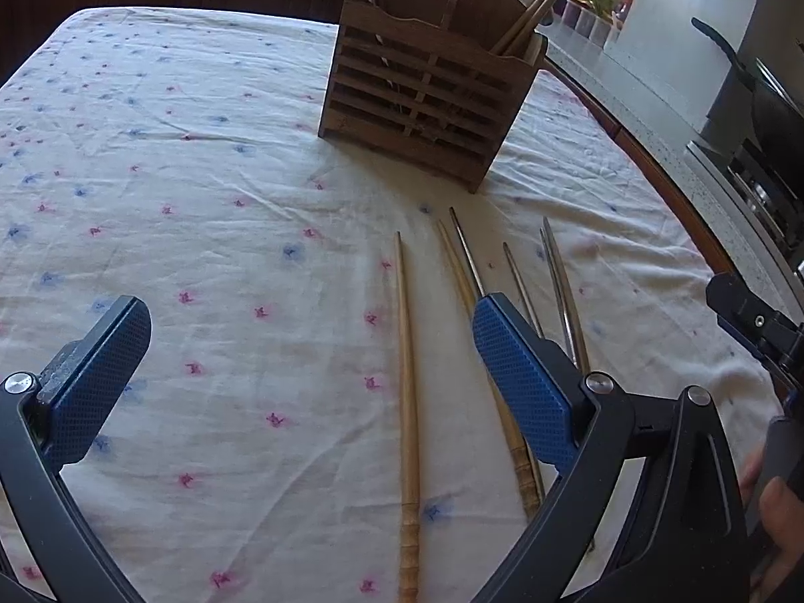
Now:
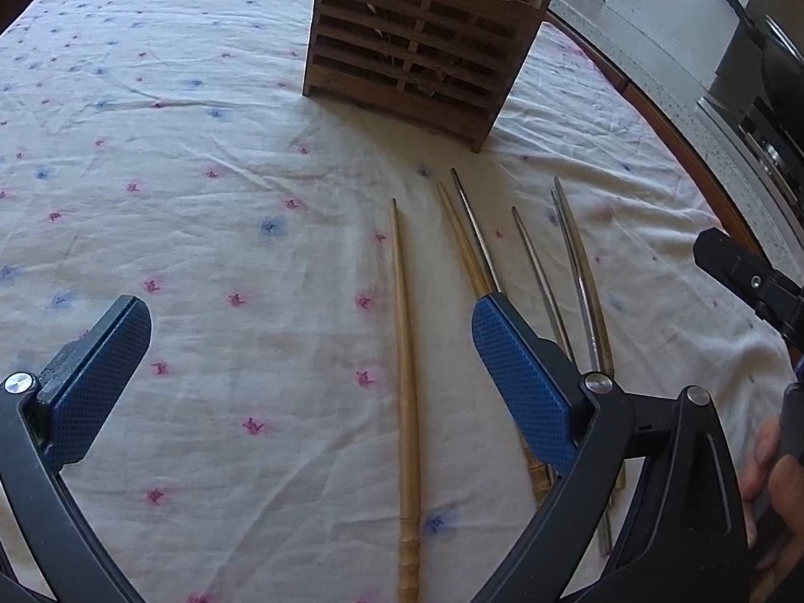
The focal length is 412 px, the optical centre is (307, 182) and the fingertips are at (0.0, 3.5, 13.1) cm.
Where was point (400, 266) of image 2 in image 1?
[403, 290]
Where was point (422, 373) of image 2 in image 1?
[421, 380]
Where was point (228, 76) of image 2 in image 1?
[251, 114]
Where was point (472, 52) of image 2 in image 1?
[472, 103]
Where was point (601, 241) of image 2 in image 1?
[585, 275]
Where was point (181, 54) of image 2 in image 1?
[206, 91]
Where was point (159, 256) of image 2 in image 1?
[192, 272]
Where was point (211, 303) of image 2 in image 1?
[239, 315]
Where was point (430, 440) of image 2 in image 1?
[428, 438]
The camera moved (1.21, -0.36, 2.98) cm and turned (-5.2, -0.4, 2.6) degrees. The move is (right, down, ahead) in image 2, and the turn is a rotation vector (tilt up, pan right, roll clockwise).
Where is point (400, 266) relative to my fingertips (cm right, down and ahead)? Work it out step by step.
Same point in image 1: (403, 290)
Lens distortion: too large to triangulate
Depth ≈ 19.9 cm
Right of the camera ≈ 4.6 cm
Down from the camera ≈ 4.2 cm
Offset = (right, down, depth) − fingertips = (4.6, 4.2, 19.9) − (0.0, 3.5, 13.1) = (4.6, 0.7, 6.8) cm
Between the fingers? no
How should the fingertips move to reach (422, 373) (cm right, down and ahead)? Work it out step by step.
Same point in image 1: (421, 380)
Lens distortion: too large to triangulate
Depth ≈ 16.1 cm
Right of the camera ≈ 5.0 cm
Down from the camera ≈ 8.3 cm
Offset = (right, down, depth) − fingertips = (5.0, 8.3, 16.1) − (0.0, 3.5, 13.1) = (5.0, 4.8, 3.0) cm
Between the fingers? no
